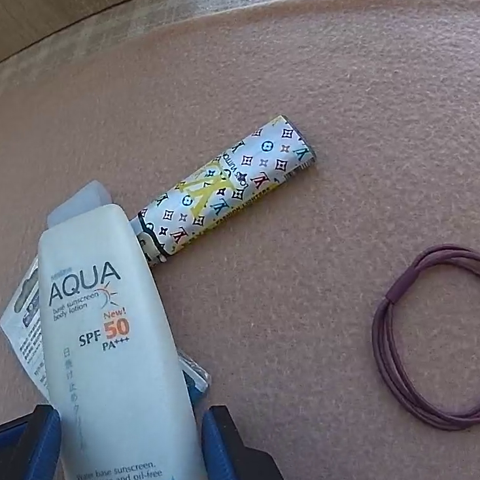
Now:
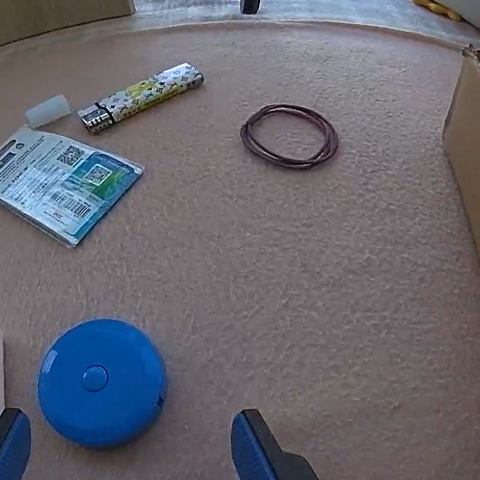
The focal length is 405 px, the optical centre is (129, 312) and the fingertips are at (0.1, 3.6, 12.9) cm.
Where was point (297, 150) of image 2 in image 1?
[459, 378]
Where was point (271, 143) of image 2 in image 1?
[419, 353]
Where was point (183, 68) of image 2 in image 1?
[278, 136]
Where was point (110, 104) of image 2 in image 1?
[160, 223]
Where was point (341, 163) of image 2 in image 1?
out of view
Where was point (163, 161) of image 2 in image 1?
[240, 365]
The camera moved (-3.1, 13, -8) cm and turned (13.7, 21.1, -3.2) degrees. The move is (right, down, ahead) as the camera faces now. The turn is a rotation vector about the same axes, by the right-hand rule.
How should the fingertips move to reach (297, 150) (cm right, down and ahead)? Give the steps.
Match in image 1: (459, 378)
Lens distortion: too large to triangulate
Depth by eye: about 18.6 cm
Right of the camera: about 8.8 cm
Down from the camera: about -8.4 cm
Offset = (right, down, depth) - fingertips = (8.8, -8.4, 18.6) - (0.1, 3.6, 12.9) = (8.7, -12.0, 5.7) cm
Would closing now pinch that exact spot? no
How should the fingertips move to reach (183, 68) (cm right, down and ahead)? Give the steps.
Match in image 1: (278, 136)
Lens distortion: too large to triangulate
Depth by eye: about 22.5 cm
Right of the camera: about 3.5 cm
Down from the camera: about -15.7 cm
Offset = (right, down, depth) - fingertips = (3.5, -15.7, 22.5) - (0.1, 3.6, 12.9) = (3.4, -19.3, 9.6) cm
Would closing now pinch that exact spot? no
